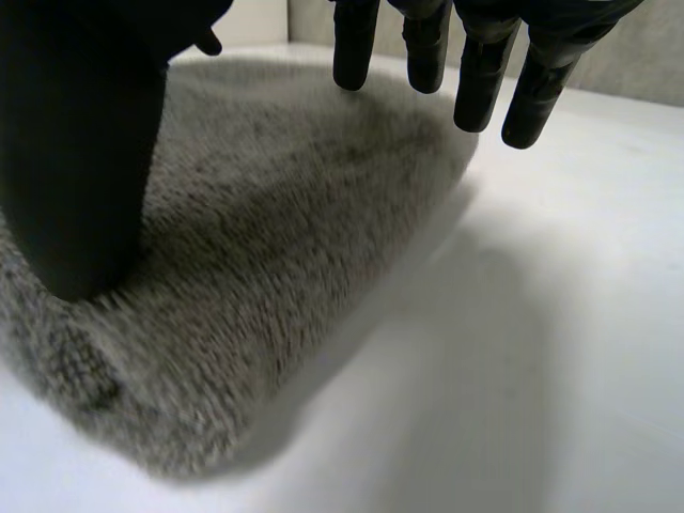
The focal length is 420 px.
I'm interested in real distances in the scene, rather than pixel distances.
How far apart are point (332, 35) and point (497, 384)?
818 mm

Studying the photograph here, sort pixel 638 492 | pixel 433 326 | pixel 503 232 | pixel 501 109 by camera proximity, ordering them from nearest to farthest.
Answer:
pixel 638 492, pixel 433 326, pixel 503 232, pixel 501 109

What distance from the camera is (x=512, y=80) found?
595 millimetres

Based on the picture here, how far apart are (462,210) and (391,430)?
14.5 cm

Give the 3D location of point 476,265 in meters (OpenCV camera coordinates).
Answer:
(0.060, 0.005, 0.184)

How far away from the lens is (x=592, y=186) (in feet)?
0.862

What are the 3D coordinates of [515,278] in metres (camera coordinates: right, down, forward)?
(0.075, 0.011, 0.177)

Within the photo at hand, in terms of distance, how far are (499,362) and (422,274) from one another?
0.169 feet

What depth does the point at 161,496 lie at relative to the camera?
0.099m

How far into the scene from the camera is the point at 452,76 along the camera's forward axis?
1.986ft

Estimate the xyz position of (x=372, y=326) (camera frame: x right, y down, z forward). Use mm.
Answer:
(12, 26, 147)

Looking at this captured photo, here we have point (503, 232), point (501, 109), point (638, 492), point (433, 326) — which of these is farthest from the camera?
point (501, 109)

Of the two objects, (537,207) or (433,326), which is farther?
(537,207)

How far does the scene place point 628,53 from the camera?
1.682 feet

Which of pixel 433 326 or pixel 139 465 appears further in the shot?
pixel 433 326

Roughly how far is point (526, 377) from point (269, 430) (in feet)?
0.264

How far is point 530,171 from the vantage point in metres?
0.281

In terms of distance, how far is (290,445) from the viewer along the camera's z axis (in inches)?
4.39

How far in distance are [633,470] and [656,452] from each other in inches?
0.43

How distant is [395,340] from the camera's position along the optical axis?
144 mm

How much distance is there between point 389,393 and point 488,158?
22.6 cm

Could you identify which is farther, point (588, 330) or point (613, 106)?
point (613, 106)

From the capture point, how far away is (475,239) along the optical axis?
0.202m
